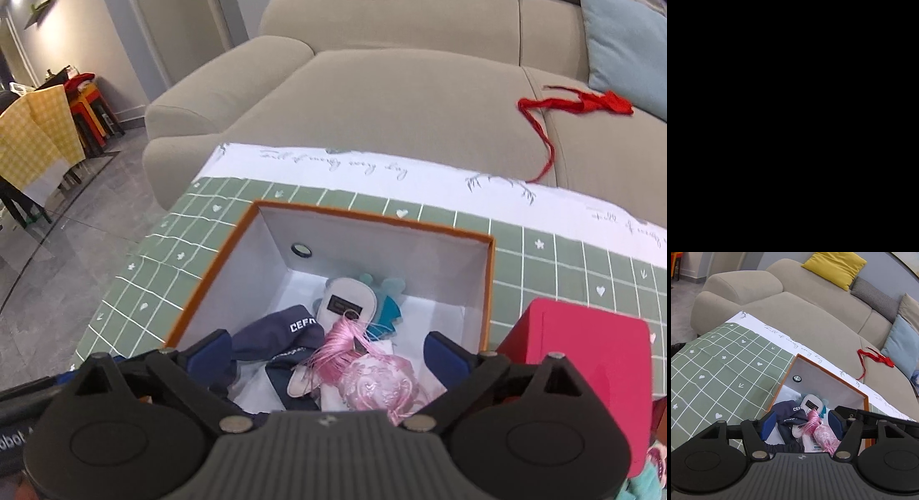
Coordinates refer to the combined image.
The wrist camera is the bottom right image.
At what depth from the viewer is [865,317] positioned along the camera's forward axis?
1.036 meters

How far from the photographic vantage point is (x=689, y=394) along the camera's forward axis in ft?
0.838

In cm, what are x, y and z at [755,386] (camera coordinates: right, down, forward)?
(-10.0, 2.7, 35.0)

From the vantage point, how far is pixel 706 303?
0.571 metres

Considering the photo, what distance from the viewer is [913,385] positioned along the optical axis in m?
0.980

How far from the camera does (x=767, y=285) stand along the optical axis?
82.8 cm

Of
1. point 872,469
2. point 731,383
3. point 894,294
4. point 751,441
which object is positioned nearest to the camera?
point 872,469

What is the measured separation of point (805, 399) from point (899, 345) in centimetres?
108.8

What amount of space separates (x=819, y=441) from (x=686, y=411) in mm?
296

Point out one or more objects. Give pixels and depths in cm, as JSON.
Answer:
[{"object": "cap", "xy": [789, 414], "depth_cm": 30.9}]

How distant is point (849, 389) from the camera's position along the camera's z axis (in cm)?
33.7

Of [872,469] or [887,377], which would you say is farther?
[887,377]

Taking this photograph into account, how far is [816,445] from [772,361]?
274mm

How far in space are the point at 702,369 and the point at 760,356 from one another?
18.2 centimetres

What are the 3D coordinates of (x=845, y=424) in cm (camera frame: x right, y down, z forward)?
(3.9, 3.7, 10.1)

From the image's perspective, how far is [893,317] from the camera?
98.1 centimetres

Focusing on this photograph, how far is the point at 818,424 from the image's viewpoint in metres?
0.306

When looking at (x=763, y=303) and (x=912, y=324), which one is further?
(x=912, y=324)
